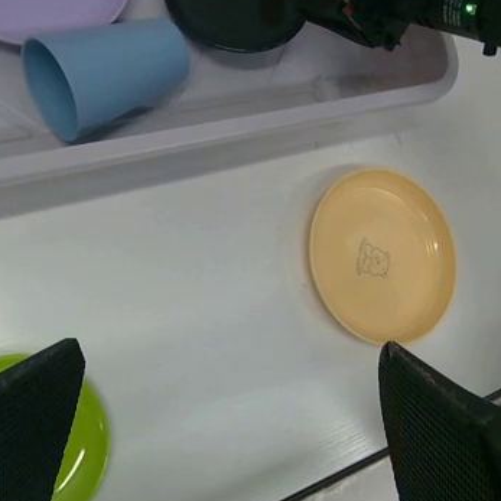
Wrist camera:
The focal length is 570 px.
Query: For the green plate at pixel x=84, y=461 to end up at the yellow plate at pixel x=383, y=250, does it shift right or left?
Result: right
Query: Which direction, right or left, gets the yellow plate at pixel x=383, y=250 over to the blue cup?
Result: left
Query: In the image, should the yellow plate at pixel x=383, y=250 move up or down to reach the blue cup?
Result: up
